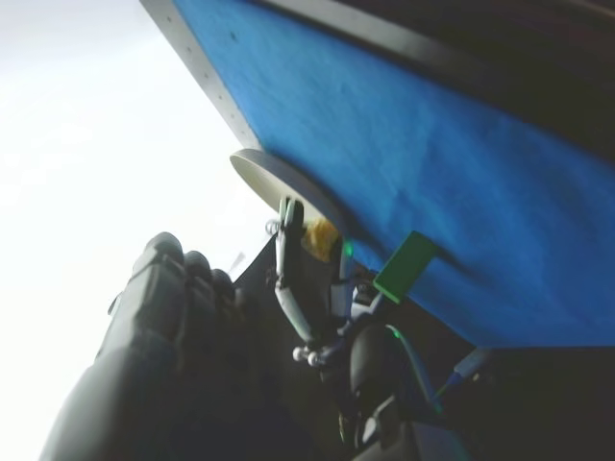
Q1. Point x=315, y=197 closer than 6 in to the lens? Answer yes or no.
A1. No.

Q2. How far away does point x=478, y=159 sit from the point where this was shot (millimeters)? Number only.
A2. 150

